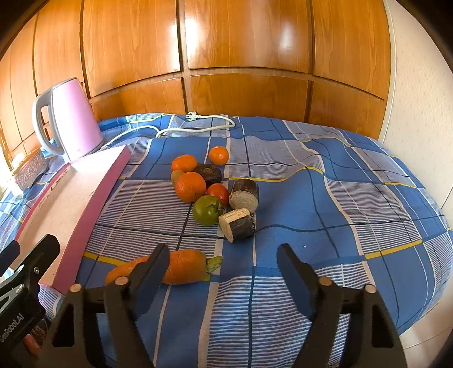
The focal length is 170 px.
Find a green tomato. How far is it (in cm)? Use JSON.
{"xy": [208, 210], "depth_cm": 18.4}
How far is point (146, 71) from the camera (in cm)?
40.3
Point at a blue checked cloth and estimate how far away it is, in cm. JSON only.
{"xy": [325, 198], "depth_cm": 22.4}
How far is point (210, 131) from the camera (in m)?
0.407
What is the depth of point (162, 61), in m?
0.387
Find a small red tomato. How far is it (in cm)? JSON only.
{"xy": [218, 193], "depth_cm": 20.7}
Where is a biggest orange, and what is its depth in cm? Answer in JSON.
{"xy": [190, 186], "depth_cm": 21.1}
